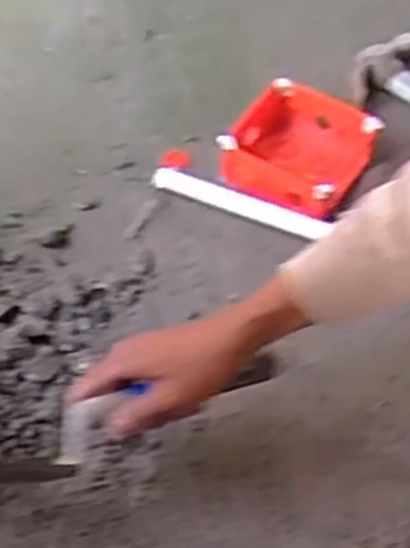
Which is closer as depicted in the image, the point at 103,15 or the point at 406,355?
the point at 406,355

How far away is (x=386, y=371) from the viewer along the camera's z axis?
746 millimetres

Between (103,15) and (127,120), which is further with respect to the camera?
(103,15)

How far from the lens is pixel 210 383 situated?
597 mm

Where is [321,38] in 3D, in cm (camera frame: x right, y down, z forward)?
(13.4, -26.8, 99.2)

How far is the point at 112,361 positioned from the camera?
0.607 metres

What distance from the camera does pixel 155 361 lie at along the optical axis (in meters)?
0.598

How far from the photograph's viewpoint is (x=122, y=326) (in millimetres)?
774

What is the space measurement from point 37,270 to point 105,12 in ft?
1.202

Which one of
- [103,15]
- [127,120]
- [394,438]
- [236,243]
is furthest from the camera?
[103,15]

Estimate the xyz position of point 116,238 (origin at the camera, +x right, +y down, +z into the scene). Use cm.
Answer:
(-8.8, -3.4, 83.2)

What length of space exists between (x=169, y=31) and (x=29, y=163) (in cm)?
24.9

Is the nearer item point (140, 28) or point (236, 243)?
point (236, 243)

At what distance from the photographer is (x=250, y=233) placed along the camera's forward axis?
0.831 m

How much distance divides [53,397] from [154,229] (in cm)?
21.2

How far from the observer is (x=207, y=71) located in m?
0.964

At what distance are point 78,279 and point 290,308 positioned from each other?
0.295 m

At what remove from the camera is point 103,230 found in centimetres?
83.6

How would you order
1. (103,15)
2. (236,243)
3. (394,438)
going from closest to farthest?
(394,438) → (236,243) → (103,15)

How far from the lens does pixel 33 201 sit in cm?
87.2

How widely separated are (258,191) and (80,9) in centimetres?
35.7

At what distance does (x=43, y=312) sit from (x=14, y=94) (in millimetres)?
313

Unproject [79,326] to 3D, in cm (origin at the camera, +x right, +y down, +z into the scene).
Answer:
(-11.7, 4.9, 76.7)
